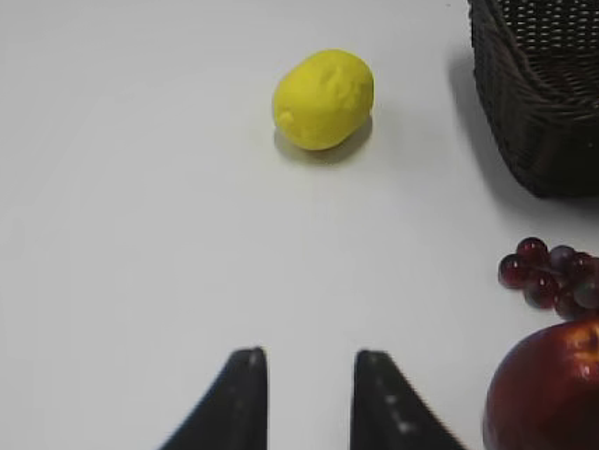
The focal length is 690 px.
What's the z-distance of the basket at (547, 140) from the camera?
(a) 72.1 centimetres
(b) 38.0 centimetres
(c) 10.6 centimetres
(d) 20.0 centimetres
b

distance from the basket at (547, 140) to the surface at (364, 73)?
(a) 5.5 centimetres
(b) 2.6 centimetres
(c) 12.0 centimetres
c

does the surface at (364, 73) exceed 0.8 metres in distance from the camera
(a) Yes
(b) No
b

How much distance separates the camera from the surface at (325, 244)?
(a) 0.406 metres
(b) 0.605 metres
a

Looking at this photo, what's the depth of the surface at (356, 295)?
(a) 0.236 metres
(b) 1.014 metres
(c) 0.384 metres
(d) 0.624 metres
c

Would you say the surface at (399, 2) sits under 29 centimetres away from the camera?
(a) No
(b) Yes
a

